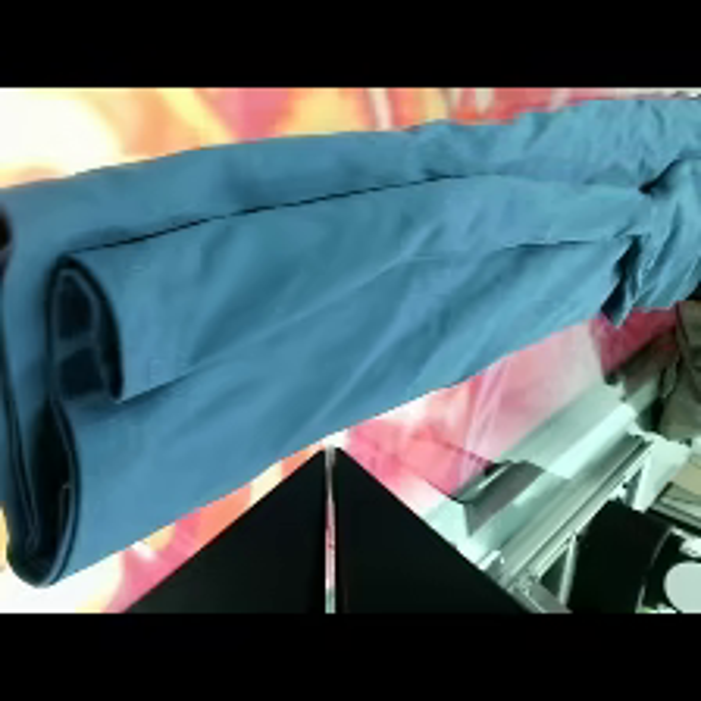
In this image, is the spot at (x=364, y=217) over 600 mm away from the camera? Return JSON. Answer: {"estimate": false}
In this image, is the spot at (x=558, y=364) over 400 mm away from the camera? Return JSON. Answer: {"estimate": true}
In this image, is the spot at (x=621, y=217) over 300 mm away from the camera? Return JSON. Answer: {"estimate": true}
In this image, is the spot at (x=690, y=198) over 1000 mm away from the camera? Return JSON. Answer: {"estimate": false}
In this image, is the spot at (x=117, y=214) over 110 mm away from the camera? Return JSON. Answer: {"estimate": true}
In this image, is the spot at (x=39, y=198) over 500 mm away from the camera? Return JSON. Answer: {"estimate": false}
